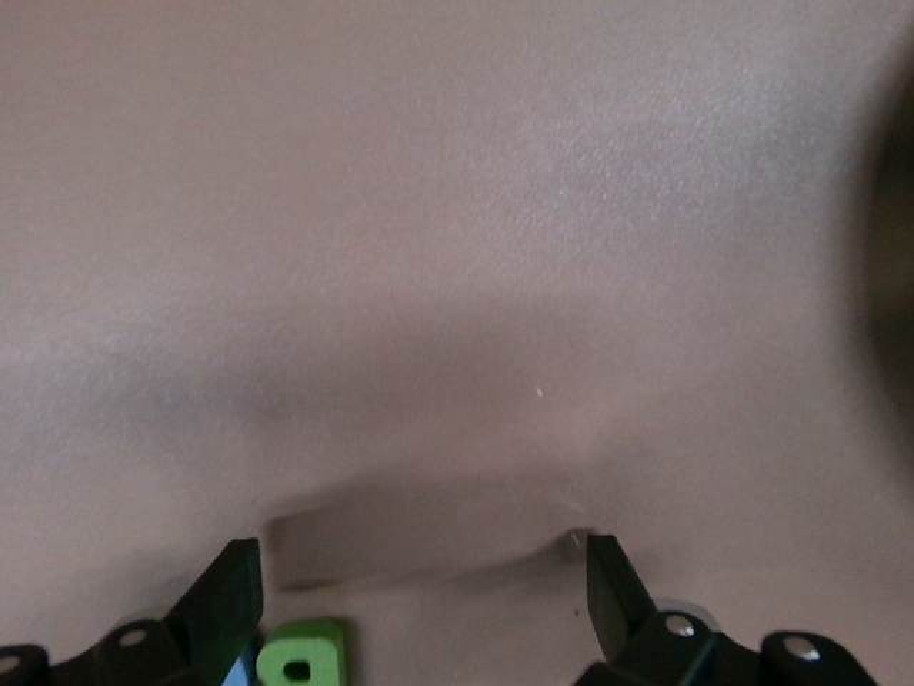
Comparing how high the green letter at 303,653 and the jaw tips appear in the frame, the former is lower.
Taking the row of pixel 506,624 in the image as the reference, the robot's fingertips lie above it.
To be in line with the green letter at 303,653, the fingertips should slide 3.2 centimetres to the left.
